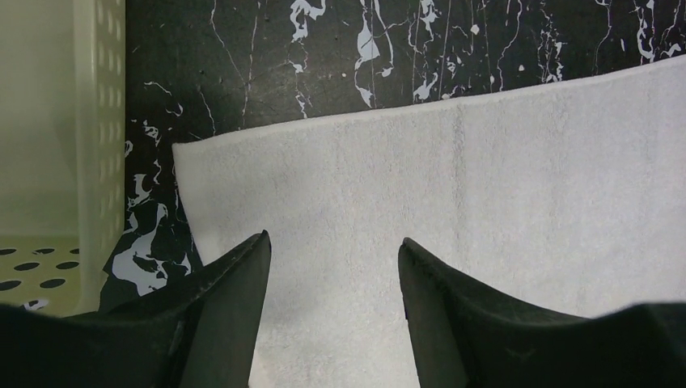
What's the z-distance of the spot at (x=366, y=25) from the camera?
210 mm

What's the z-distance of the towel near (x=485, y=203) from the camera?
267 mm

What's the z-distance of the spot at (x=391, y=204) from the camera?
242 mm

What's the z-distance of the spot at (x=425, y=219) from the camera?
253 mm

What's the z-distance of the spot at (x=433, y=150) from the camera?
243 mm

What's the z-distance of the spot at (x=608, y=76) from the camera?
279 mm

